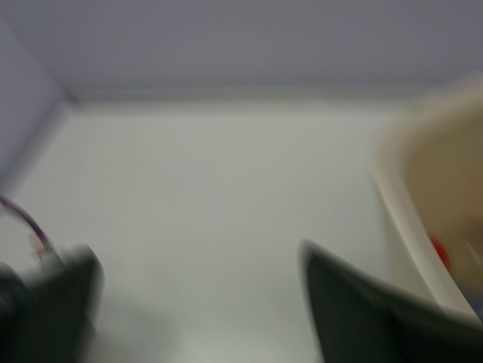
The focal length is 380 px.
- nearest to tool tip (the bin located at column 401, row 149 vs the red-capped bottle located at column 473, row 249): bin
